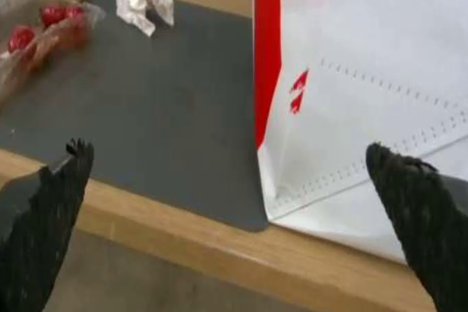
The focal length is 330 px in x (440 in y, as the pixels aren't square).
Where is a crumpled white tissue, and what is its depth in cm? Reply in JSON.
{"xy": [146, 5], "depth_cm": 46.8}
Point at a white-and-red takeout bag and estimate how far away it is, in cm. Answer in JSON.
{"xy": [395, 58], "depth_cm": 19.1}
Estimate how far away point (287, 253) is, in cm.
24.5
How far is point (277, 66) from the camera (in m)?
0.233
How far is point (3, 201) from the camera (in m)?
0.084
